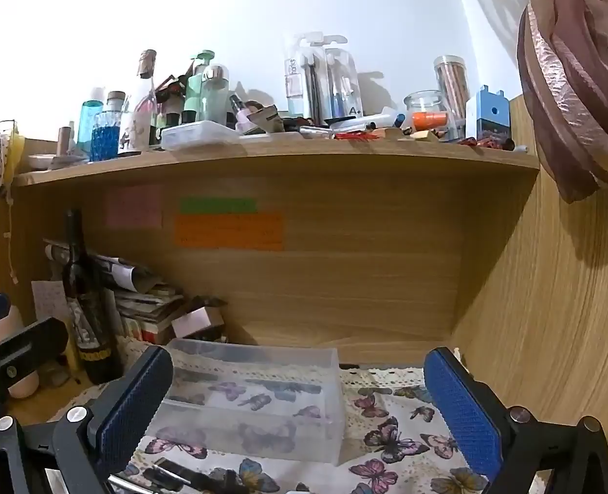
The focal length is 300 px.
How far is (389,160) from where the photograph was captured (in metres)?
0.311

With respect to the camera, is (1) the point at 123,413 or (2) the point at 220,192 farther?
(2) the point at 220,192

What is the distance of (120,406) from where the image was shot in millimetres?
66

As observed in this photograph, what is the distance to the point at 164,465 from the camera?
0.241 meters

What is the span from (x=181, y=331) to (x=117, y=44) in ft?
2.264

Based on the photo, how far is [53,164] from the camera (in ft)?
1.059

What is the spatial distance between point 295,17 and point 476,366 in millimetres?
687

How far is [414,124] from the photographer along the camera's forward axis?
302 millimetres

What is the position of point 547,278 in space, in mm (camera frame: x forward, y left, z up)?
(237, -254, -27)

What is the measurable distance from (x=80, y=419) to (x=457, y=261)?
54.0 centimetres

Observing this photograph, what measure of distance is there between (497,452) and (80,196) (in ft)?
2.483

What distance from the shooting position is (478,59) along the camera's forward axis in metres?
0.426

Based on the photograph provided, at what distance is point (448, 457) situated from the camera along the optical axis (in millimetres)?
264

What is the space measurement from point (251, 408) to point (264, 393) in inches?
1.55

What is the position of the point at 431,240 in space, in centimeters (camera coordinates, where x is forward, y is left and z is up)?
(48.3, -21.7, 1.4)

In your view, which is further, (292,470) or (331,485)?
(292,470)

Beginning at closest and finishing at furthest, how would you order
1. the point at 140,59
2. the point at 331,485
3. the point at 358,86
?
1. the point at 331,485
2. the point at 140,59
3. the point at 358,86

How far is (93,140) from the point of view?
0.332 meters

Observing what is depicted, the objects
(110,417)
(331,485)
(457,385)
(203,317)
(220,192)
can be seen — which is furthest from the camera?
(220,192)

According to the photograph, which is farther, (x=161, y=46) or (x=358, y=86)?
(x=161, y=46)

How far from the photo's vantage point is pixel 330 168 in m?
0.394

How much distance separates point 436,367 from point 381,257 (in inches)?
16.13

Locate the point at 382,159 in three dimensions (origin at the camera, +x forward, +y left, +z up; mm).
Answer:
(301, -82, 93)
